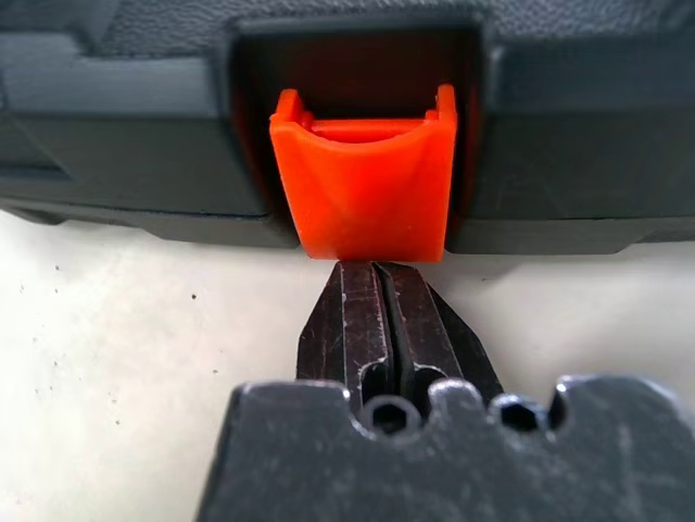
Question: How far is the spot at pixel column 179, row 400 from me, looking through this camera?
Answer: About 99 millimeters from the camera.

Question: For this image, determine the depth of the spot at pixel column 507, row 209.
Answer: About 71 millimeters from the camera.

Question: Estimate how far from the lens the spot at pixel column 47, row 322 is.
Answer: About 111 millimeters.

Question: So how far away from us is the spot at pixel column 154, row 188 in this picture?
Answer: It's 76 millimeters away.

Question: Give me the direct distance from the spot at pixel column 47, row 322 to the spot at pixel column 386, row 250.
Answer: Estimated: 93 millimeters.

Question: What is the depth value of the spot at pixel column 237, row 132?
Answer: I'd say 63 millimeters.

